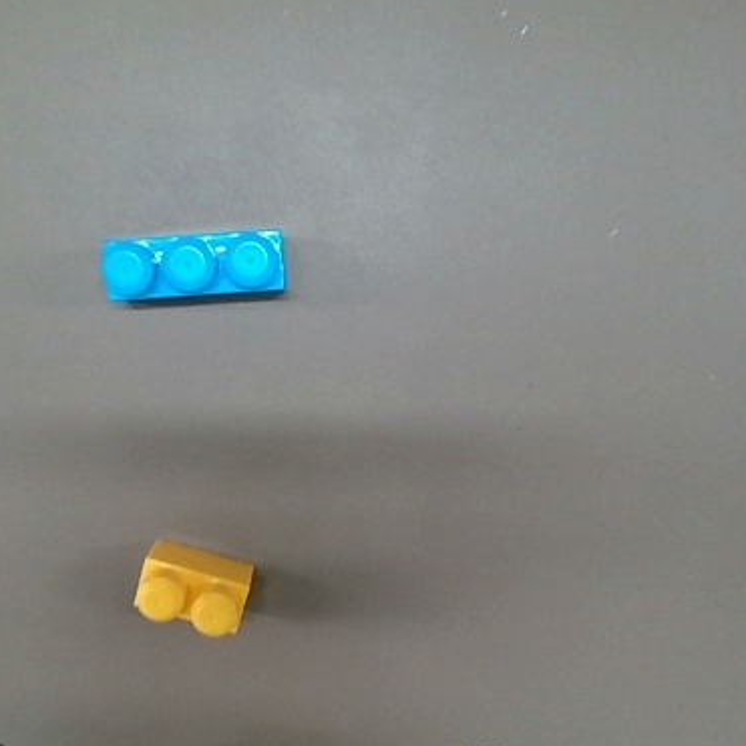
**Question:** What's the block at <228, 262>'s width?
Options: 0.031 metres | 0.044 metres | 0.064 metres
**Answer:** 0.031 metres

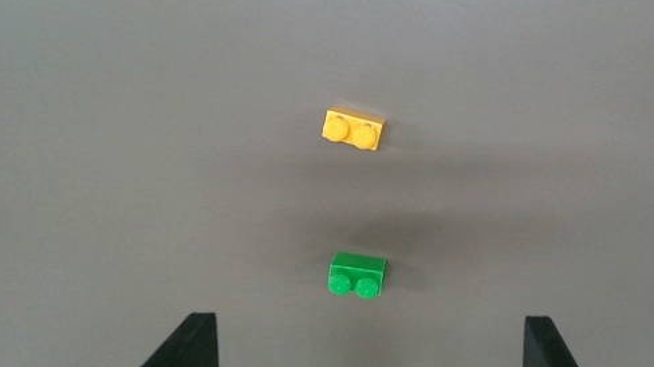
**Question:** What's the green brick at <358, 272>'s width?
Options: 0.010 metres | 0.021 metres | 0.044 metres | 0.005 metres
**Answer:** 0.044 metres

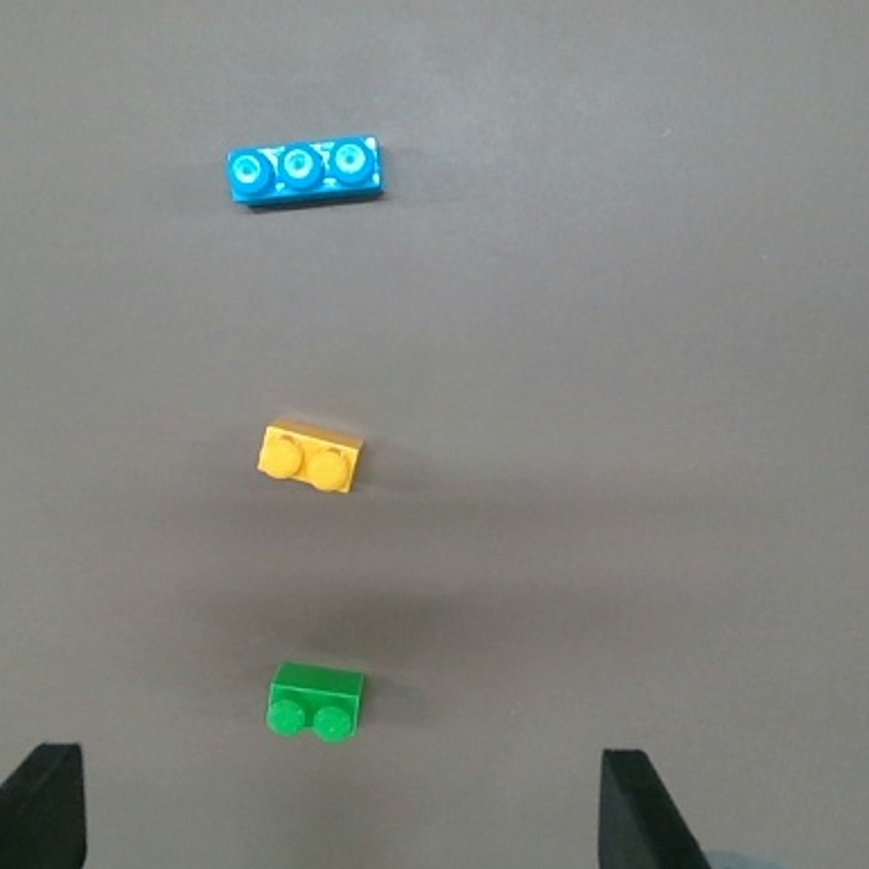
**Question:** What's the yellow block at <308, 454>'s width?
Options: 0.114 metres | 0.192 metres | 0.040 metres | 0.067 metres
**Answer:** 0.040 metres

